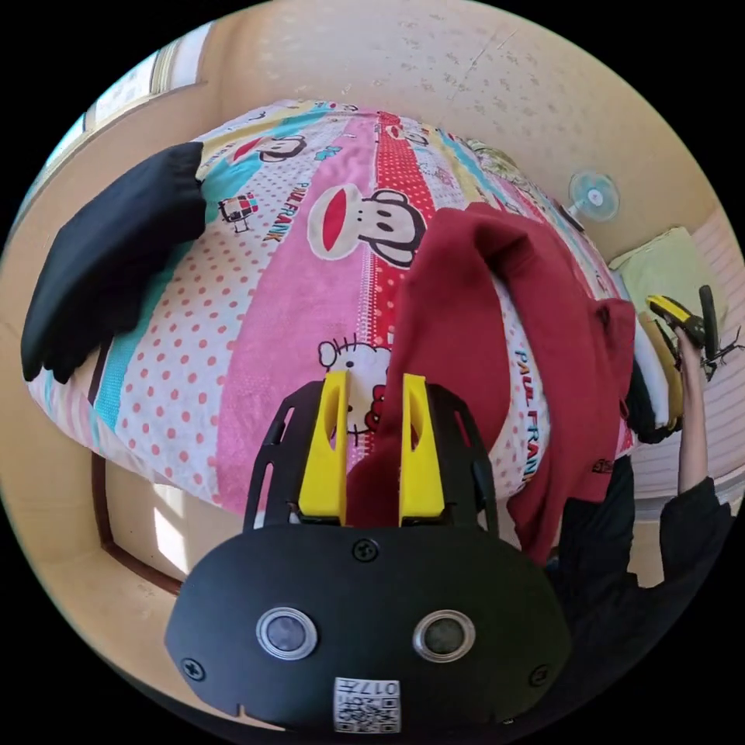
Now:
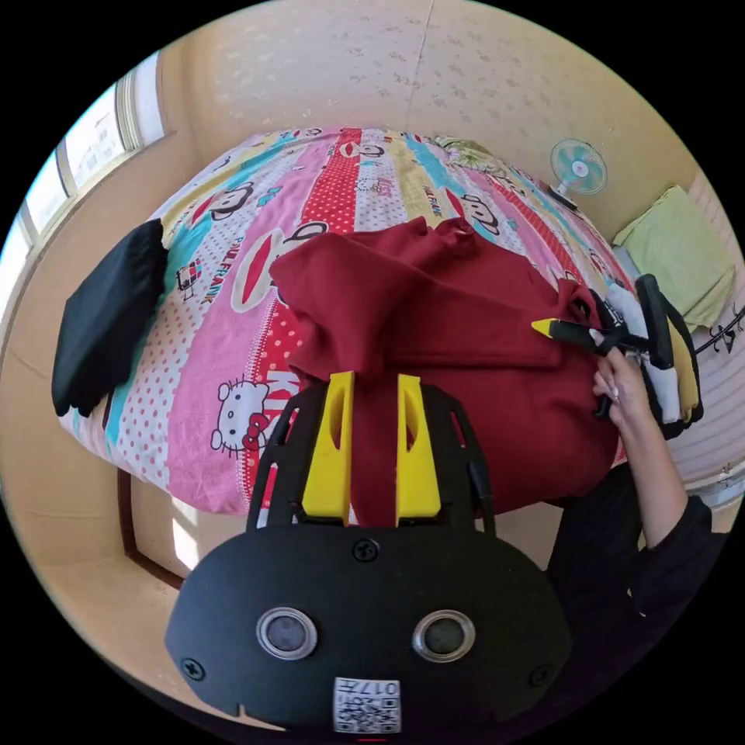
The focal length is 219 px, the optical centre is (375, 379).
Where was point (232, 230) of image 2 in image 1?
[290, 174]
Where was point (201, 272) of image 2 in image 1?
[257, 206]
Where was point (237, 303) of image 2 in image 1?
[320, 249]
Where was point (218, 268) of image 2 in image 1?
[282, 206]
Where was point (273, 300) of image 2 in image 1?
[369, 254]
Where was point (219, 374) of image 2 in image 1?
[314, 329]
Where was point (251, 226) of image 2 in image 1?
[315, 176]
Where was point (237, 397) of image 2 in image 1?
[349, 364]
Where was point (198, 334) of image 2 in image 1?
[266, 275]
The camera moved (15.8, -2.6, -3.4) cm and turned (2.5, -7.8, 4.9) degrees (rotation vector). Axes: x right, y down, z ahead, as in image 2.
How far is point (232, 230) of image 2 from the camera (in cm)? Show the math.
Same point in image 1: (290, 174)
Lens distortion: too large to triangulate
Depth ≈ 33.5 cm
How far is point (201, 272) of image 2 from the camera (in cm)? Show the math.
Same point in image 1: (257, 206)
Lens distortion: too large to triangulate
Depth ≈ 28.9 cm
